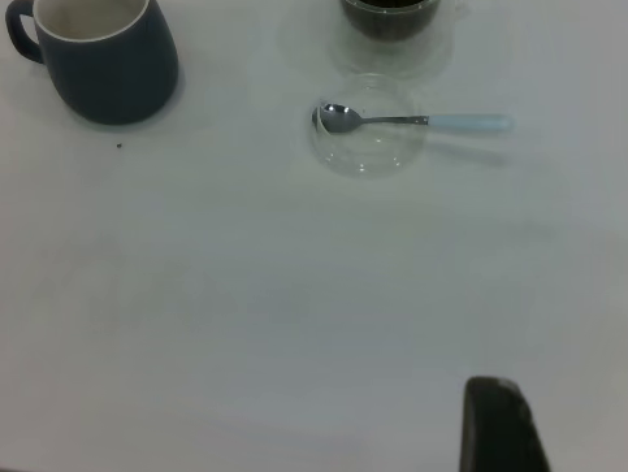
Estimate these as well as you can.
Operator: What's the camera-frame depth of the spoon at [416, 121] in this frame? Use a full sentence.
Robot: The spoon at [416, 121] has a depth from the camera of 593 millimetres.
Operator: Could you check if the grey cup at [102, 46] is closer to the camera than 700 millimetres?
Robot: Yes
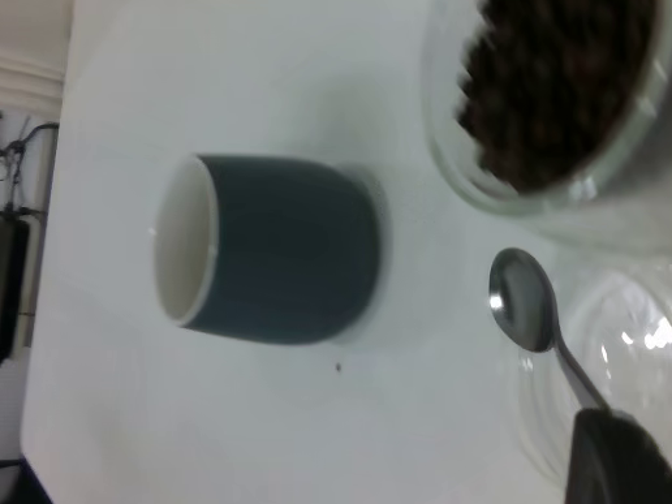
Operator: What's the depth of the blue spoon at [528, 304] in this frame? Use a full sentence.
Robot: The blue spoon at [528, 304] has a depth from the camera of 199 millimetres.
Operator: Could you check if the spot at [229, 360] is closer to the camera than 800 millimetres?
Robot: Yes
